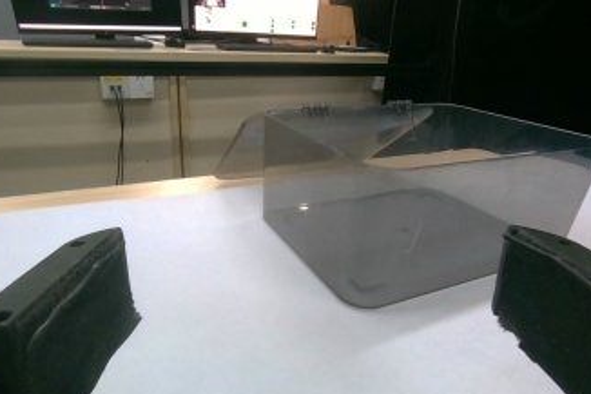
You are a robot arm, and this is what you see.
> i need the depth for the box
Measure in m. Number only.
0.236
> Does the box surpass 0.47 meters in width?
nope
